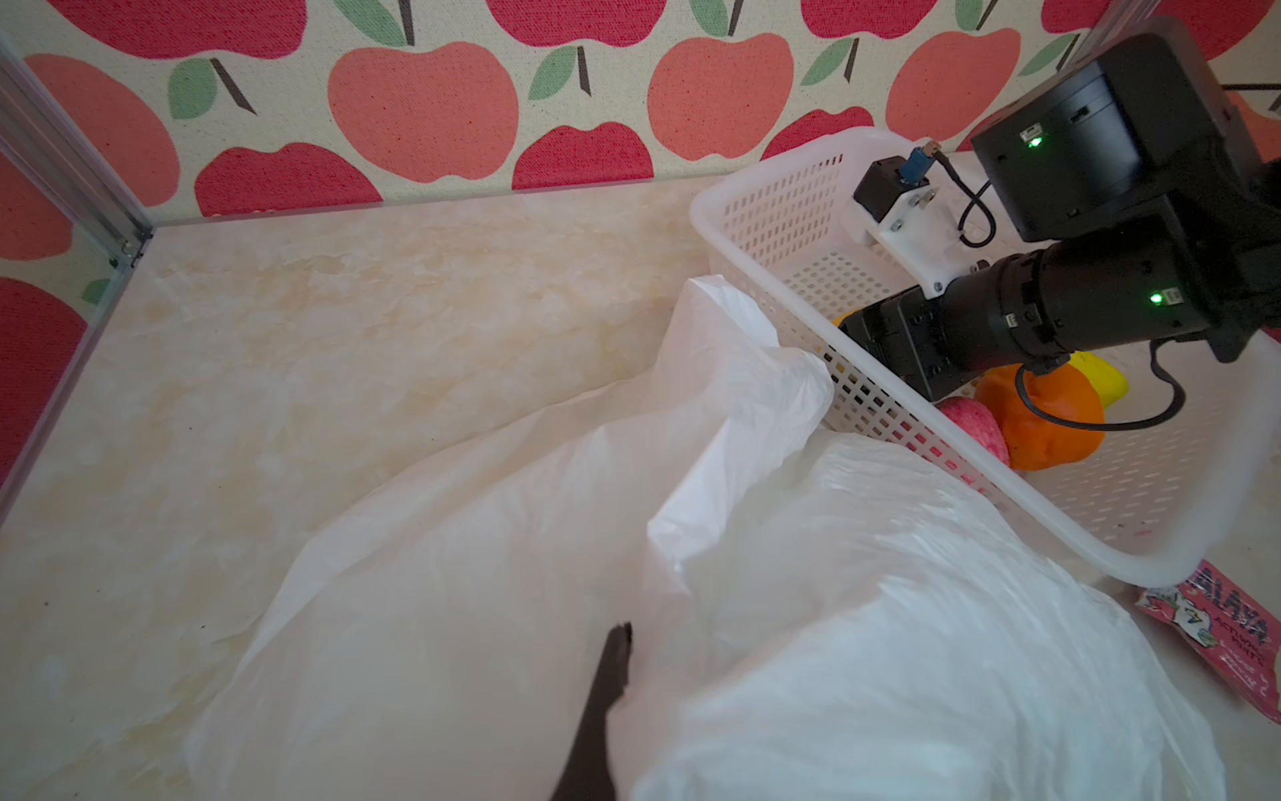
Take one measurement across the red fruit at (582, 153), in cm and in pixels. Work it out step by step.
Actual size ~ 16.3 cm
Edges: (517, 159), (646, 148)
Apparent size = sqrt((646 - 517)**2 + (159 - 148)**2) = 129 px
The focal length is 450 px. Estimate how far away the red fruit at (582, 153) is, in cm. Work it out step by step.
Distance = focal length * actual size / apparent size = 450 * 16.3 / 129 = 56.9 cm
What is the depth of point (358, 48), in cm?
43.6
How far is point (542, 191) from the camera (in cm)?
58.3
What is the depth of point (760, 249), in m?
0.445
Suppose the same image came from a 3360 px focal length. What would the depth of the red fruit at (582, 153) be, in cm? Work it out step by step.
Distance = focal length * actual size / apparent size = 3360 * 16.3 / 129 = 424.6 cm
